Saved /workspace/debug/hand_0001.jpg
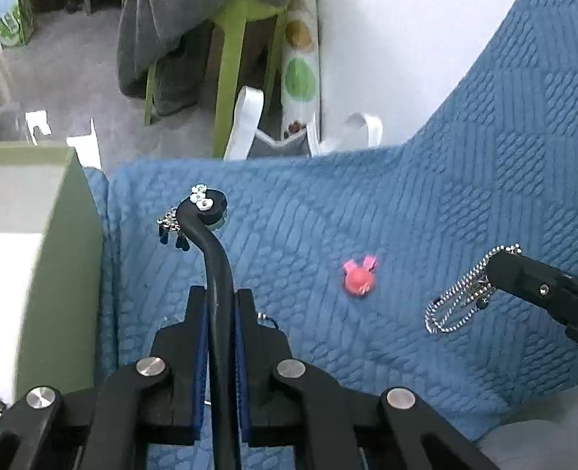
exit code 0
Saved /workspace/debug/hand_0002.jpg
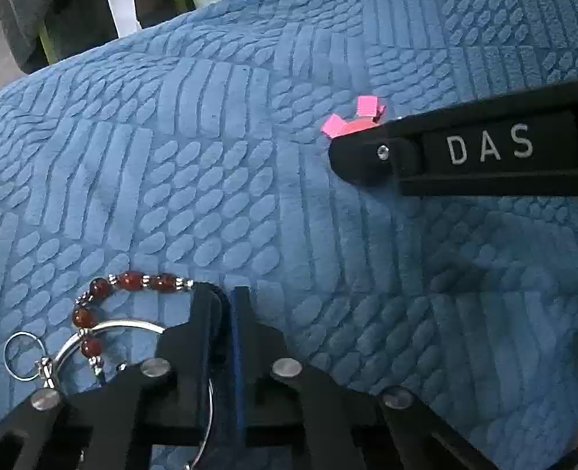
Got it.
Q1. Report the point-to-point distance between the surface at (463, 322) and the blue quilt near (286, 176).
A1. Roughly 10.3 cm

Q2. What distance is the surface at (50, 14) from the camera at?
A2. Roughly 49.4 cm

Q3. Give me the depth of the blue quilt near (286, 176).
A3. Roughly 15.7 cm

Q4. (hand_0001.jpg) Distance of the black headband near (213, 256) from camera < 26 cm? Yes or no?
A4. Yes

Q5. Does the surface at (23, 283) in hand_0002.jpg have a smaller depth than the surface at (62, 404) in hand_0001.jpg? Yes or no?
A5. No

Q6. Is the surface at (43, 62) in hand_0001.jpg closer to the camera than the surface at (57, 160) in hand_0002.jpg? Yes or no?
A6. No

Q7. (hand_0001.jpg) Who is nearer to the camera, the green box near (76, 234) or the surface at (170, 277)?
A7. The green box near (76, 234)

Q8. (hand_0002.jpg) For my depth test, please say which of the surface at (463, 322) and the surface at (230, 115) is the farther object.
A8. The surface at (230, 115)

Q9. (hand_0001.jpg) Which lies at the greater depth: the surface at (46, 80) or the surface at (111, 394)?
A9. The surface at (46, 80)

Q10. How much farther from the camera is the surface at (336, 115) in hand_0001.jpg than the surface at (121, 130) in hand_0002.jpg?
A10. 65.2 cm

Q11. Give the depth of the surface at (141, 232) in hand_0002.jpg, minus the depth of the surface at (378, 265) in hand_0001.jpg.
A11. -22.1 cm

